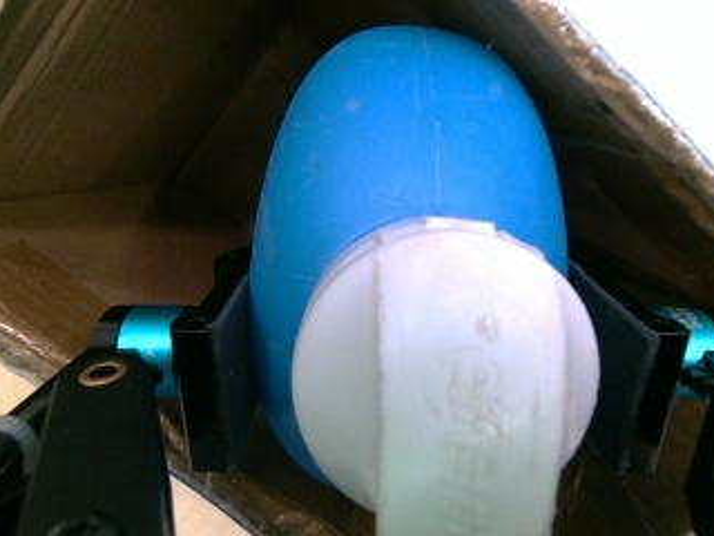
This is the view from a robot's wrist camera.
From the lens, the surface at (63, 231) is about 0.12 meters away.
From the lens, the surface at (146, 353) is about 0.07 meters away.
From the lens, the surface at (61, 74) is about 0.09 meters away.
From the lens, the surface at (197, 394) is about 0.08 meters away.
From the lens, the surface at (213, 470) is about 0.08 meters away.
